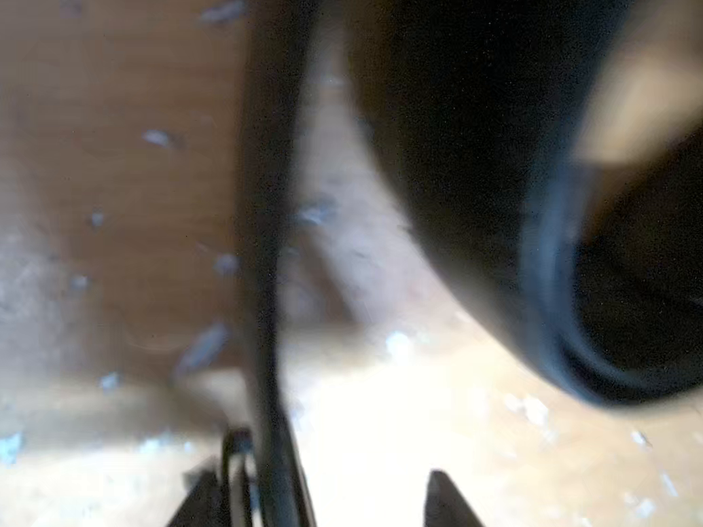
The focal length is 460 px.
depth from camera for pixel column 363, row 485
5.5 in.

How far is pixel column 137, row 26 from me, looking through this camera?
2.4 in.

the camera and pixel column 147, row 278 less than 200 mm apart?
Yes.

